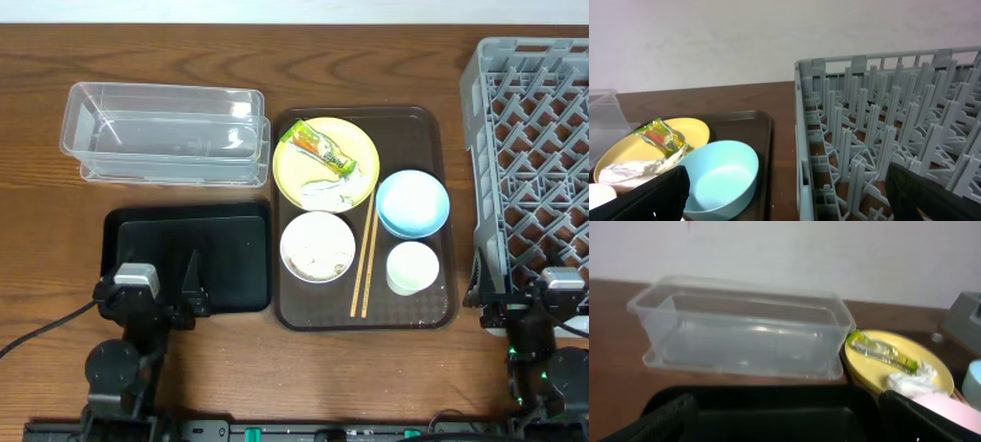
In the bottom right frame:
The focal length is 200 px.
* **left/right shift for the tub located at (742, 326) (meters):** 0.060 to the left
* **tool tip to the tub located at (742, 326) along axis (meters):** 0.177
